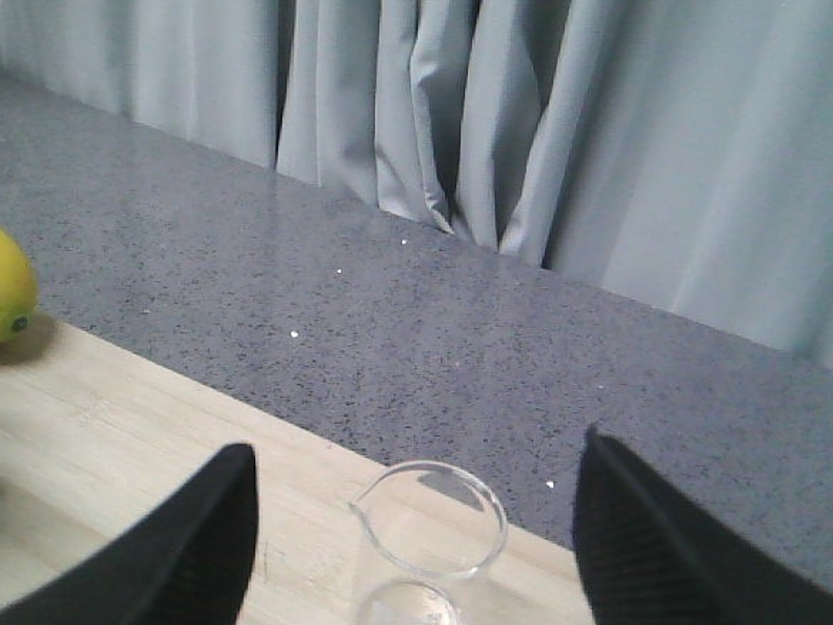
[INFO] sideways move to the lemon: Left by 198 mm
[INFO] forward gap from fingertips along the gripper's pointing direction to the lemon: 217 mm
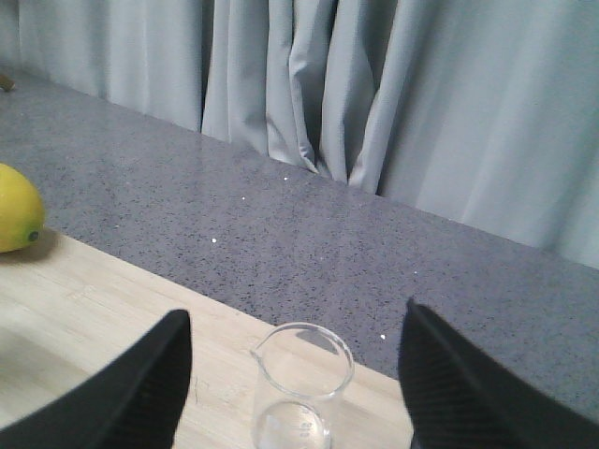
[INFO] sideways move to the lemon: Left by 201 mm
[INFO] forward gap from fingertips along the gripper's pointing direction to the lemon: 220 mm
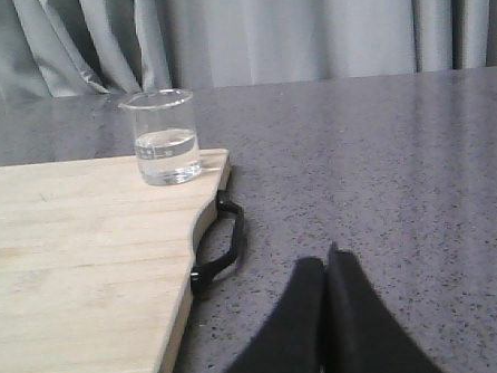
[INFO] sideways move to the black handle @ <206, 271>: Left by 65 mm
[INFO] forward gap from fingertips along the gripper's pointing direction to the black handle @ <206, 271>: 154 mm
